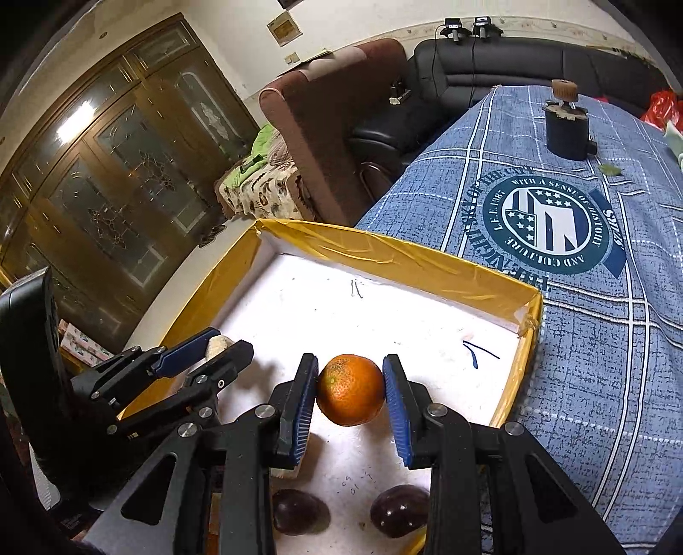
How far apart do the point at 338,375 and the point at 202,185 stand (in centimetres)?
302.8

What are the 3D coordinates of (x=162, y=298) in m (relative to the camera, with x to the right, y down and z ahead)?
(-1.898, 0.048, 2.194)

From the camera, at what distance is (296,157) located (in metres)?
1.123

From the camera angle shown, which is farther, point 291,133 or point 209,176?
point 209,176

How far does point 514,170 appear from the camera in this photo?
0.205 metres

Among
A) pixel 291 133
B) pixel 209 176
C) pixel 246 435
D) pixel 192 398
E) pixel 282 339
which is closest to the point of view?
pixel 246 435

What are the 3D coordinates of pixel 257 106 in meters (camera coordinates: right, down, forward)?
(-1.029, -2.109, 2.270)

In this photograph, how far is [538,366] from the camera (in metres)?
0.118

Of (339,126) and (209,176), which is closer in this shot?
(339,126)

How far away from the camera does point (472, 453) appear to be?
0.173 ft

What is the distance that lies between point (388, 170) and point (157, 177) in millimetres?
2387

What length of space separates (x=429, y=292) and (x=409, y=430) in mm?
103

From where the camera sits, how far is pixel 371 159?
1111mm

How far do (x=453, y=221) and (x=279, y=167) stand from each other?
1624mm

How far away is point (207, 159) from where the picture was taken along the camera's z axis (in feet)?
7.521

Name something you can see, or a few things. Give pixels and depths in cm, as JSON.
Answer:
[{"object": "yellow-rimmed white tray", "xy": [384, 252], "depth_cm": 16.0}]

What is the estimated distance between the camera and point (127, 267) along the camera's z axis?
6.610 feet

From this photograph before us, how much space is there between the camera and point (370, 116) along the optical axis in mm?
1079
